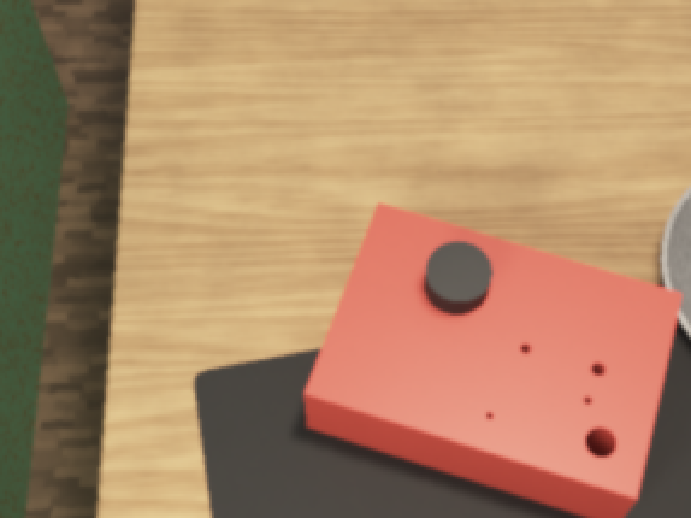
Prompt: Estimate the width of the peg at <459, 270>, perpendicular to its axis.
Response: 1.6 inches.

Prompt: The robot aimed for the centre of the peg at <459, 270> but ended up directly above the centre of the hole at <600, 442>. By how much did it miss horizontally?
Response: 5.1 inches.

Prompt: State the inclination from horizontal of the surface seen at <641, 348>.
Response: 0 deg.

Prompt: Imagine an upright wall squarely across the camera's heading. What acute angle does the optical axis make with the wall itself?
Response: 27 deg.

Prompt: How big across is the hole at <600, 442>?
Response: 0.7 inches.

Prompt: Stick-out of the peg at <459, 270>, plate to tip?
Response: 0.8 inches.

